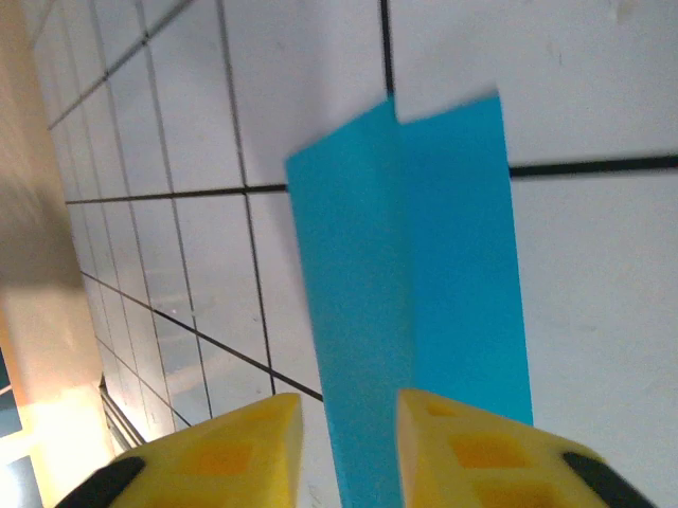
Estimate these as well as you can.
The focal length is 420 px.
**Where's the paper at pixel [413, 265] relative to the claw, left or right?**
right

**Would moving the gripper 2.3 centimetres in its pointing direction leave it still before the paper at pixel [413, 265]? Return a boolean.**
true

